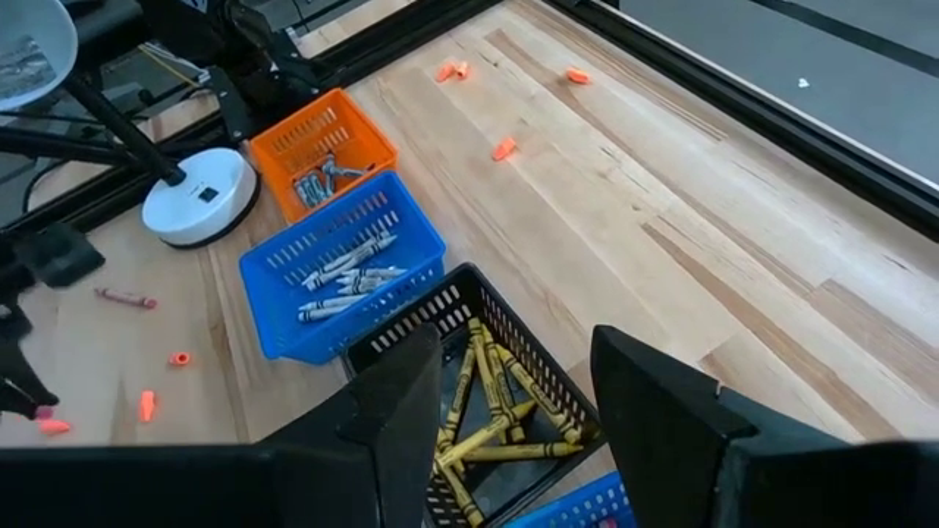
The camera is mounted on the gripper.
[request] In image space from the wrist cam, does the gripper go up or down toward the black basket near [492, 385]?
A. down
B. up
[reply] A. down
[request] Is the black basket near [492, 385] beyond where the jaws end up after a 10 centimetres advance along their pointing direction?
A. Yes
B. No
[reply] A. Yes
